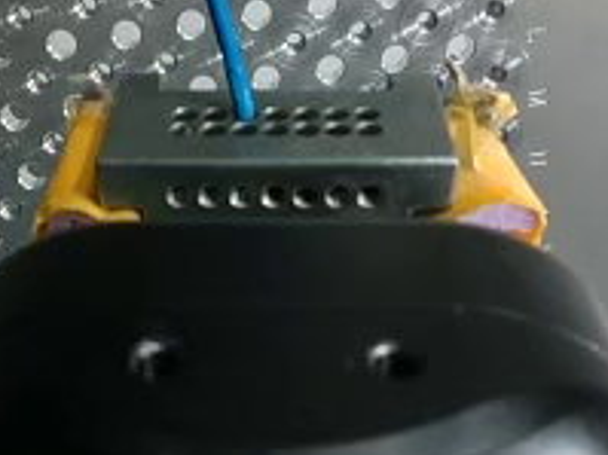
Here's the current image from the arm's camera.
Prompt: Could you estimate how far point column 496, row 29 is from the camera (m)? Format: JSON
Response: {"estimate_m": 0.285}

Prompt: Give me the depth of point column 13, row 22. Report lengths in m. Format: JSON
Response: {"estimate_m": 0.273}

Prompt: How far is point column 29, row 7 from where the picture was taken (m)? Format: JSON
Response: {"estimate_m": 0.272}

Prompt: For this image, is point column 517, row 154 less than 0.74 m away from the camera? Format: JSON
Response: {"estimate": true}

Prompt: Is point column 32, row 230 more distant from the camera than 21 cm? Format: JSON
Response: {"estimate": true}

